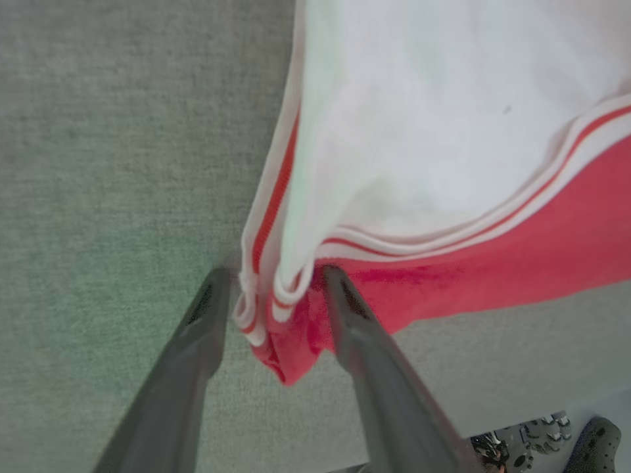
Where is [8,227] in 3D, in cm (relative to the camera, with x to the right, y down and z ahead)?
(-8.1, -0.2, 7.5)

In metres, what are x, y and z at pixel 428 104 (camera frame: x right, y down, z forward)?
(0.031, -0.037, 0.092)

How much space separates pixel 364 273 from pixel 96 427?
10.7 centimetres

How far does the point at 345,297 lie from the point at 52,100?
0.089 metres

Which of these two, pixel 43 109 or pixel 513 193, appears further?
pixel 513 193

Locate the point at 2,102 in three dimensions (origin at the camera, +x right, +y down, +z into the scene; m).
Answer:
(-0.076, -0.033, 0.067)

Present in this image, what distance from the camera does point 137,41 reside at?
0.072m

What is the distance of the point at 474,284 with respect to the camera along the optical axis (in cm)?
12.5

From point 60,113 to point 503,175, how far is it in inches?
5.09

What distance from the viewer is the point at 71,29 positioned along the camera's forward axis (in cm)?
6.8

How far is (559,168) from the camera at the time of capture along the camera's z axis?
4.49 inches

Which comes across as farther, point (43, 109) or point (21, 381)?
point (21, 381)

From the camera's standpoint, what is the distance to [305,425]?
5.47 inches

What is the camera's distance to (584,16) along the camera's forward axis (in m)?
0.100

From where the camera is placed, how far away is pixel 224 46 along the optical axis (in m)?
0.078

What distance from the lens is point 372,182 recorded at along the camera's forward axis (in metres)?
0.092

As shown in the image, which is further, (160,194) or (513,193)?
(513,193)

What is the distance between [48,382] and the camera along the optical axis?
0.093 metres

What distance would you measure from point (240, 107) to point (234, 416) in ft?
0.375

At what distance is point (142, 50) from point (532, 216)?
0.434 ft

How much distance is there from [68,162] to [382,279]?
100mm
